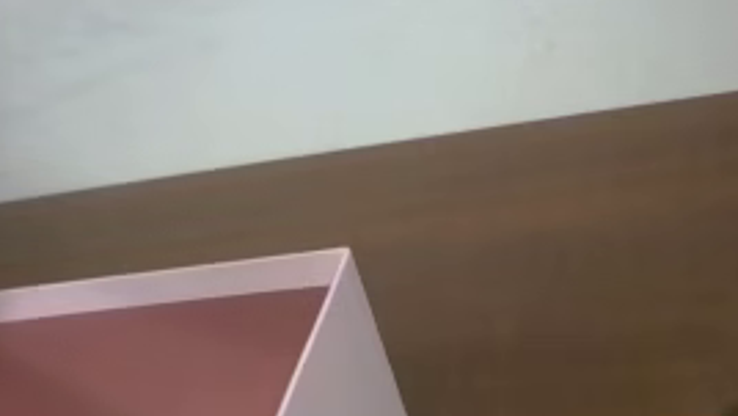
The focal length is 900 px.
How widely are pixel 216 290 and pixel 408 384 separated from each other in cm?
10.4

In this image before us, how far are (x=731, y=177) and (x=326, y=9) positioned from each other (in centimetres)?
29.2

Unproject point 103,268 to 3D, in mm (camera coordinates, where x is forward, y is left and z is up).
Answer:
(604, 171, -41)

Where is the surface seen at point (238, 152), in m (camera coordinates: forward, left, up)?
(0.696, 0.096, 0.040)

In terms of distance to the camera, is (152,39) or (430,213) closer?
(430,213)

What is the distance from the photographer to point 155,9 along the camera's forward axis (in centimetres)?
65.3

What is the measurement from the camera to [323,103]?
65.8 cm

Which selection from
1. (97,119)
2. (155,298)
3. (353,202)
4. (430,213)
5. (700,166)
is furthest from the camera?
(97,119)

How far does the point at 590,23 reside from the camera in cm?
58.3

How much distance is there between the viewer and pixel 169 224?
639 millimetres

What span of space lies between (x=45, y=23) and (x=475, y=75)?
1.018 feet

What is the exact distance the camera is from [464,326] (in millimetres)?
432

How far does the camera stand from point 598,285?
431mm

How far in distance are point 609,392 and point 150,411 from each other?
0.20 metres

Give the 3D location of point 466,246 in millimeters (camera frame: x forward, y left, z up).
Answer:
(500, -56, -22)

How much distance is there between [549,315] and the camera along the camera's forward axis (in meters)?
0.42

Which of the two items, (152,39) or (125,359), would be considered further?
(152,39)

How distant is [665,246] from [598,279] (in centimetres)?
4.1

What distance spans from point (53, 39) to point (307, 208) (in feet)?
0.77

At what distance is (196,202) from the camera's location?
0.66 metres

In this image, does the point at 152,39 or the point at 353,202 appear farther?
the point at 152,39

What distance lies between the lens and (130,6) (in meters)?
0.66

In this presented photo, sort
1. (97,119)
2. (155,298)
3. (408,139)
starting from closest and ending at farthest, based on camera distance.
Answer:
(155,298) < (408,139) < (97,119)
